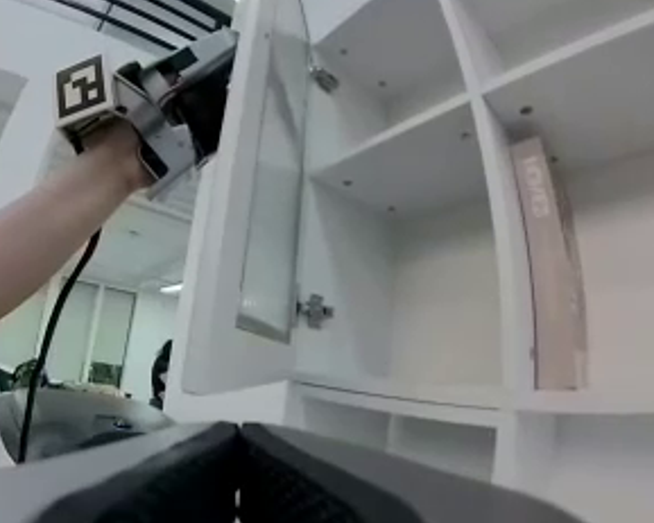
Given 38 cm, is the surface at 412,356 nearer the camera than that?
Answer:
no
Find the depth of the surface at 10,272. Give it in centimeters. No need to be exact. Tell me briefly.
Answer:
Along the camera's viewing axis, the surface at 10,272 is 22 cm out.
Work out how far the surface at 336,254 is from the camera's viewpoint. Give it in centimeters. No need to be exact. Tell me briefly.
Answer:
In this image, the depth of the surface at 336,254 is roughly 57 cm.
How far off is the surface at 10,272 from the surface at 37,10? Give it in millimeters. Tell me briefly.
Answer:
Going straight from the surface at 37,10 to the surface at 10,272 covers 1961 mm.
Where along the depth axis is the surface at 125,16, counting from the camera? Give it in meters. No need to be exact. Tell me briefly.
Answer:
Relative to the camera, the surface at 125,16 sits at a depth of 1.71 m.
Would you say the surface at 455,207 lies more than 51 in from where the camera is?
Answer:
no
